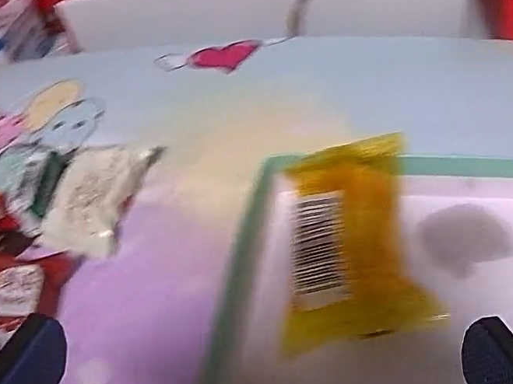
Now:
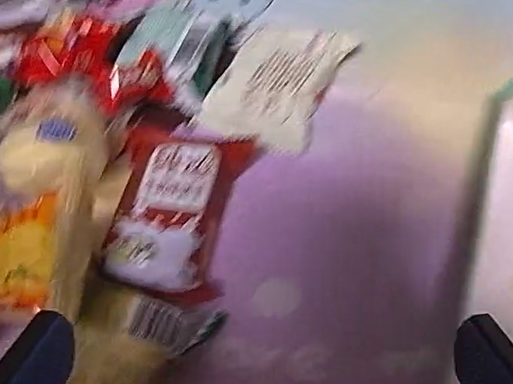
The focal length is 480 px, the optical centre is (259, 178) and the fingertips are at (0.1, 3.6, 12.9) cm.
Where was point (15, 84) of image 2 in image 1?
out of view
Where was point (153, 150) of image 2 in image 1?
out of view
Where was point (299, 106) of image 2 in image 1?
[105, 216]
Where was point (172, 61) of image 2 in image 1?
[14, 195]
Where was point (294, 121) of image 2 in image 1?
[102, 230]
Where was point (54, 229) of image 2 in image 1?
out of view
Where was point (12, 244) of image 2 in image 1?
out of view
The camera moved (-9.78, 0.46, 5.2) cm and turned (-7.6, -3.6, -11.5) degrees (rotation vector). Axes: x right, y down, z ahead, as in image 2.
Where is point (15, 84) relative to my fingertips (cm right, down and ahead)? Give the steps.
In image 1: out of view, so can't triangulate
Depth ≈ 27.1 cm
Right of the camera ≈ -15.4 cm
Down from the camera ≈ -5.9 cm
Offset = (right, down, depth) − fingertips = (-15.4, -5.9, 27.1) − (0.1, 3.6, 12.9) = (-15.5, -9.5, 14.2) cm
Between the fingers? no
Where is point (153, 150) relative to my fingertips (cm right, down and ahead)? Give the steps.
In image 1: out of view, so can't triangulate
Depth ≈ 22.0 cm
Right of the camera = (x − centre x) × depth / focal length = (153 − 259) × 22.0 / 480 = -4.9 cm
Down from the camera = (y − centre y) × depth / focal length = (150 − 178) × 22.0 / 480 = -1.3 cm
Offset = (right, down, depth) − fingertips = (-4.9, -1.3, 22.0) − (0.1, 3.6, 12.9) = (-5.0, -4.9, 9.1) cm
Between the fingers? no
